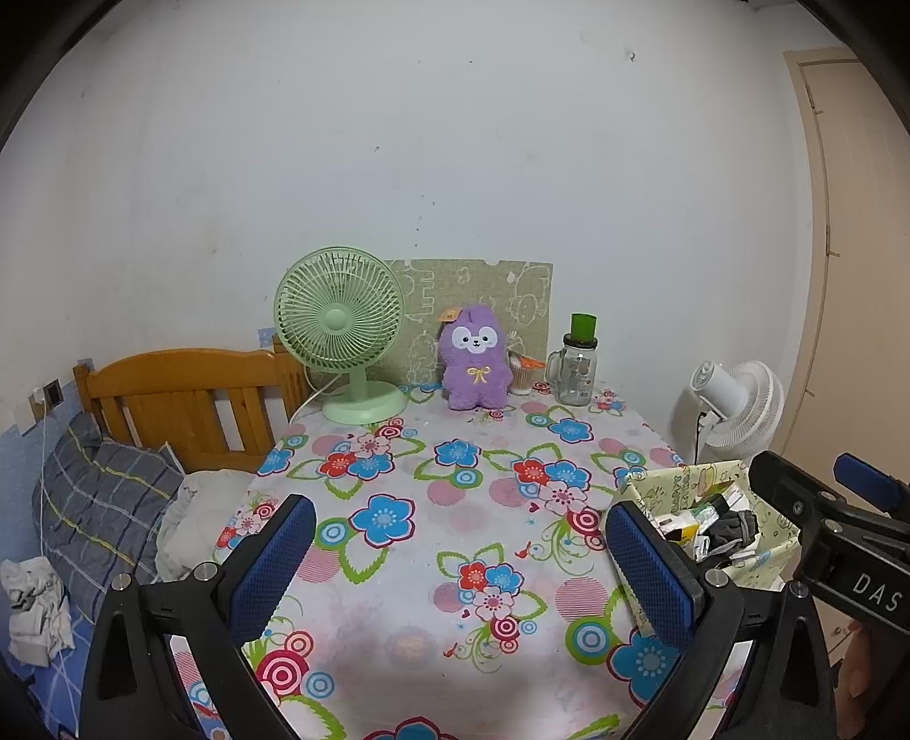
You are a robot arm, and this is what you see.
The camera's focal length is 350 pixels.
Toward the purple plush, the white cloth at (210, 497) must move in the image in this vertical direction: up.
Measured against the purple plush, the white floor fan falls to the right in the image.
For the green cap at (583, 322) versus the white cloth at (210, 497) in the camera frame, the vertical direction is up.
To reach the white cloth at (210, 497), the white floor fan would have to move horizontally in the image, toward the left.
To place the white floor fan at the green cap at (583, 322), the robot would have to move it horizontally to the left in the image.
